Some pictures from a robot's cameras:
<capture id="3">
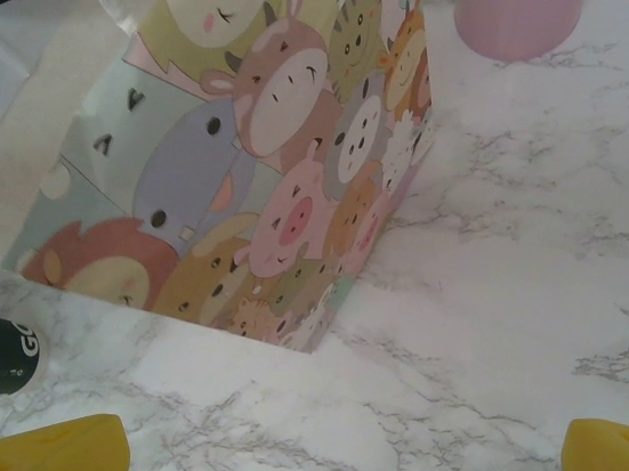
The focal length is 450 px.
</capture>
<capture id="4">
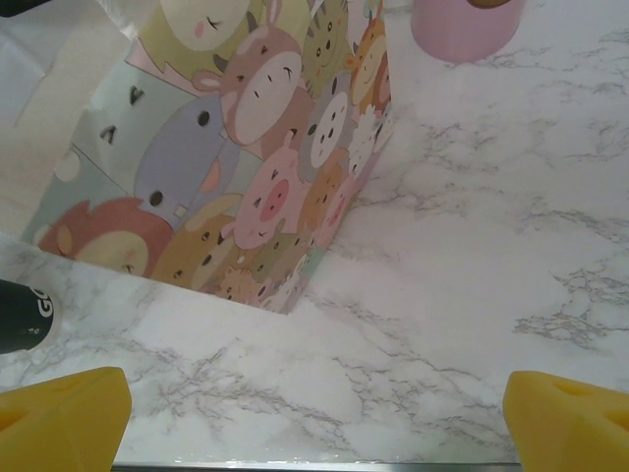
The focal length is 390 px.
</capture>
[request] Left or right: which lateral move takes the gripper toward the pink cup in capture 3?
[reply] Right.
